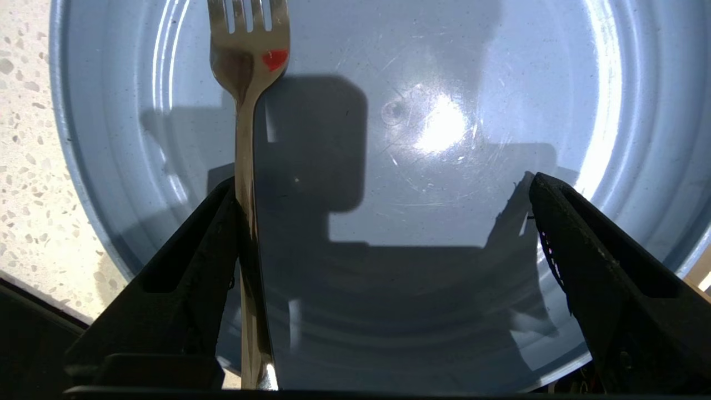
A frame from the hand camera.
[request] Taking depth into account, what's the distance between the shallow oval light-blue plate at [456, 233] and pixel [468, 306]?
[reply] Roughly 1.1 in.
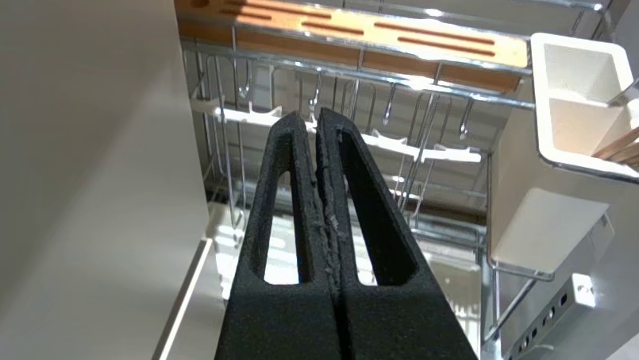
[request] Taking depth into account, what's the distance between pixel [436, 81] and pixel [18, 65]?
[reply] Roughly 15.6 in.
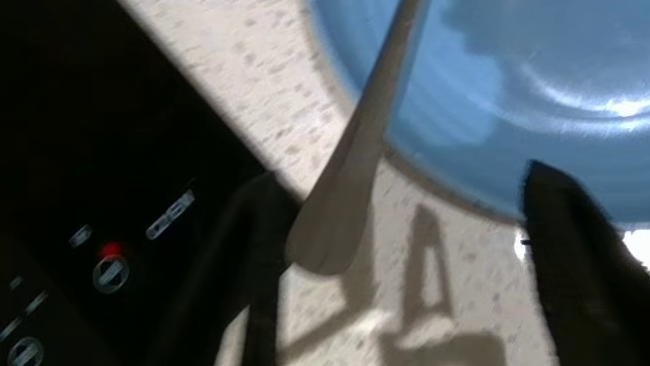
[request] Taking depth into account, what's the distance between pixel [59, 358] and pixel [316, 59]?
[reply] Roughly 5.9 in.
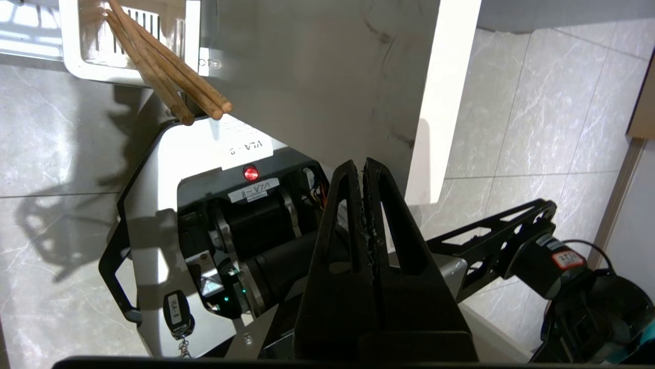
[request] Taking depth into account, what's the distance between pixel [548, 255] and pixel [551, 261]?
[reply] Roughly 0.4 in.
